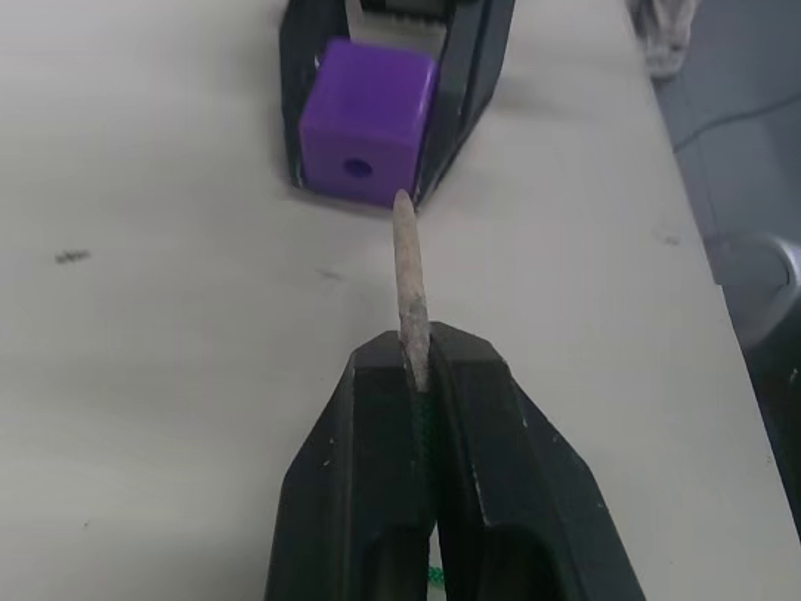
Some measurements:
Question: Tell me the width of the purple block in the real world. (Unit: centimetres)
Answer: around 2.8cm

Question: Where along the depth axis is the purple block, counting from the camera? (Unit: centimetres)
Answer: around 13.9cm

